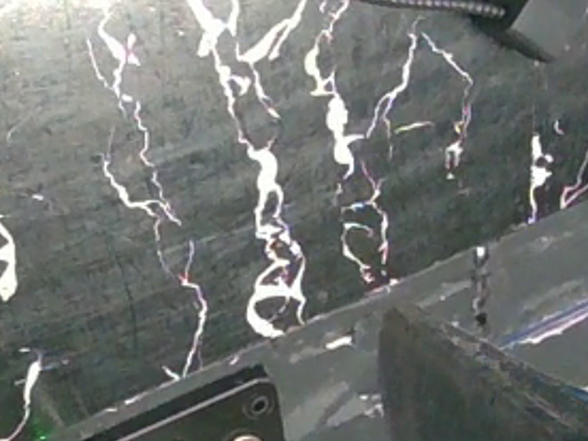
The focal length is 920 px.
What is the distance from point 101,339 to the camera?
0.35 metres

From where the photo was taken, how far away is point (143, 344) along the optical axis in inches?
14.22

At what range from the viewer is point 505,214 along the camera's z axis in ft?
1.42

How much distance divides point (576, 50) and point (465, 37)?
60 mm

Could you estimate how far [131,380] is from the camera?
366mm

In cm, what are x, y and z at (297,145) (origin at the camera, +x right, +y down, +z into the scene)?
(0.0, -2.8, 35.6)

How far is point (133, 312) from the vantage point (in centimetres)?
35.1

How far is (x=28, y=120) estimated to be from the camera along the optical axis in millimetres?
293

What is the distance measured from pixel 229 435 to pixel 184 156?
0.14m

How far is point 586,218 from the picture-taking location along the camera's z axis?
46.5cm

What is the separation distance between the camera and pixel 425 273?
427 millimetres

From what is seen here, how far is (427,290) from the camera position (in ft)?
1.42

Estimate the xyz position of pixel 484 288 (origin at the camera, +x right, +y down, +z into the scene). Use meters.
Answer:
(0.085, 0.031, 0.452)

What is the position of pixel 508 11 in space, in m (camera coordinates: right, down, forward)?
(0.077, -0.078, 0.363)

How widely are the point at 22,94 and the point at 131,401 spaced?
5.67 inches

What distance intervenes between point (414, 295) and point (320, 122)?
0.11 meters

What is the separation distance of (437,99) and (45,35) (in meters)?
0.17
